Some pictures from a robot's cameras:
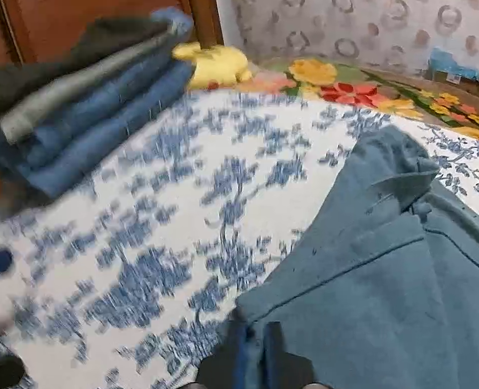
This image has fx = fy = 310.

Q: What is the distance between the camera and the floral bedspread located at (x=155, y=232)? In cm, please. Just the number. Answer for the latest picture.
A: 21
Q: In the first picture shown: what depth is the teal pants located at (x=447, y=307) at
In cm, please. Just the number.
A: 14
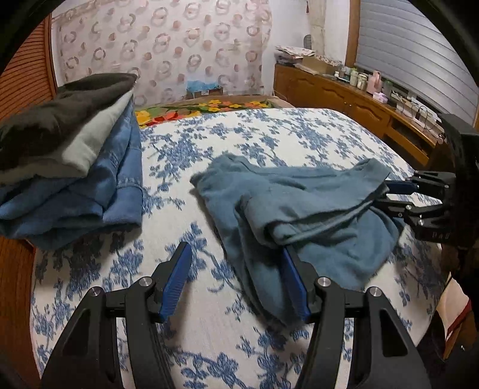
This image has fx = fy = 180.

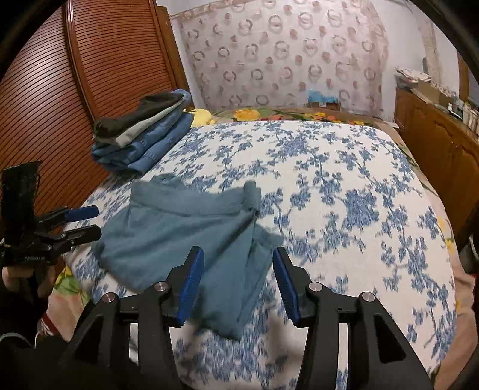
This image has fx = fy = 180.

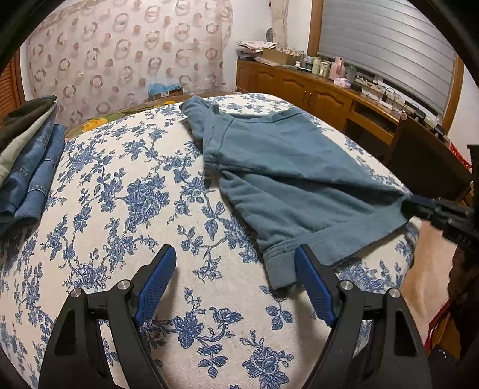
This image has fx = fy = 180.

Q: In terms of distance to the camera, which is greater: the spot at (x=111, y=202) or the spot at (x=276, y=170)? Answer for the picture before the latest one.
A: spot at (x=111, y=202)
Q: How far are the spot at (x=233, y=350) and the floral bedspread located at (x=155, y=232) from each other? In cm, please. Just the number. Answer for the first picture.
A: 12
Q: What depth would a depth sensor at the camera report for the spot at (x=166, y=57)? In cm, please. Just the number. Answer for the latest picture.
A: 135
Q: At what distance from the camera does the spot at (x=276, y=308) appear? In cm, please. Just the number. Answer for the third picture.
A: 14
